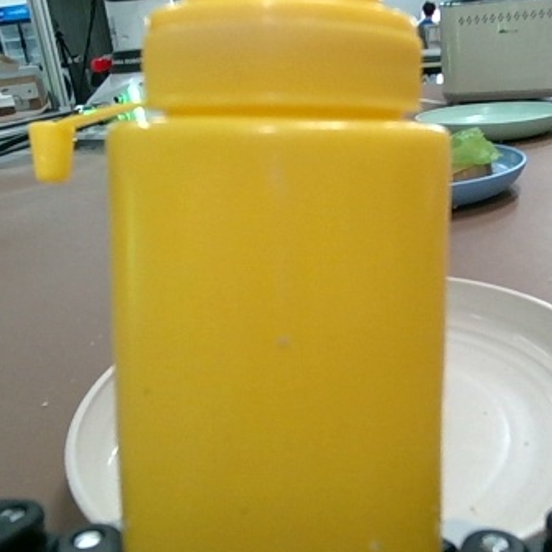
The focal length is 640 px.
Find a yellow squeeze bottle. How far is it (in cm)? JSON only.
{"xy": [278, 206], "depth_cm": 7.3}
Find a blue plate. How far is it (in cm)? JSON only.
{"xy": [469, 191], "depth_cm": 50.8}
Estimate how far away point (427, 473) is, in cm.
9.0
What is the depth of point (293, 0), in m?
0.077
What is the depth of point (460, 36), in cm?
110.1
